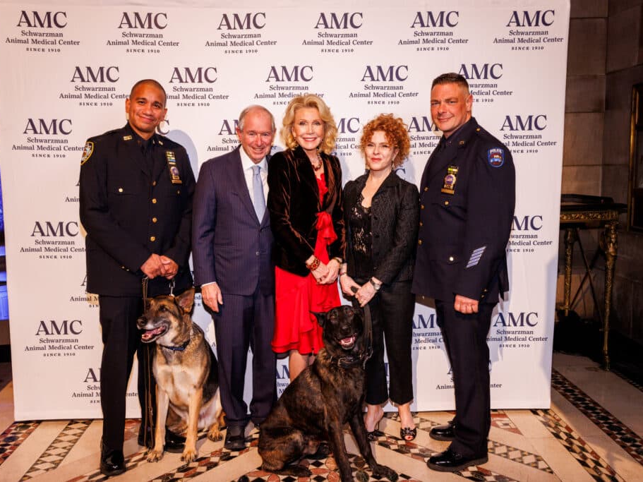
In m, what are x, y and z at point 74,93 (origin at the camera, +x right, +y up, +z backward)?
(-1.55, 0.93, -3.64)

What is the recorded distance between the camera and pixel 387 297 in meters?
3.27

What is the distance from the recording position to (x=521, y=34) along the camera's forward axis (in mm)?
3680

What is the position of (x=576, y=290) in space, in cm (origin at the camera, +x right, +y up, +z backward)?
(254, -49, -572)

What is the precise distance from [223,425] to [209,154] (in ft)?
5.64

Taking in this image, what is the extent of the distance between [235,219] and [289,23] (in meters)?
1.35

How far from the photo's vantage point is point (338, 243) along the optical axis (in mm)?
3319

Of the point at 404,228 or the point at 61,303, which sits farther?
the point at 61,303

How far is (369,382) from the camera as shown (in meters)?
3.41

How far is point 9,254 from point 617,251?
512 cm

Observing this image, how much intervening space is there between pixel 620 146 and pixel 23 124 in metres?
5.02

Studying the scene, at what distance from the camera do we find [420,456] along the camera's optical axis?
10.7 ft

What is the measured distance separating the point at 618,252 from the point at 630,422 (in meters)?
2.22

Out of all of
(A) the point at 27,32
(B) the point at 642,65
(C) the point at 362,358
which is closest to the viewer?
(C) the point at 362,358

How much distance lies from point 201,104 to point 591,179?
13.2 ft

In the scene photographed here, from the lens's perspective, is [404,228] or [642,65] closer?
[404,228]

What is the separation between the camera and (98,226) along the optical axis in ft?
9.91

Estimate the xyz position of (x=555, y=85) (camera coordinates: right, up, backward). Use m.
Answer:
(1.52, 1.01, -3.70)

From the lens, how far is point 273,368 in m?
3.46

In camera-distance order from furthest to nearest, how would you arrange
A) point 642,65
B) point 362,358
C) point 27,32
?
point 642,65 > point 27,32 > point 362,358

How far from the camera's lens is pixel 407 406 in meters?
3.49

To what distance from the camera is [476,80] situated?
146 inches

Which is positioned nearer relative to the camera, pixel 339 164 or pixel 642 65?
pixel 339 164
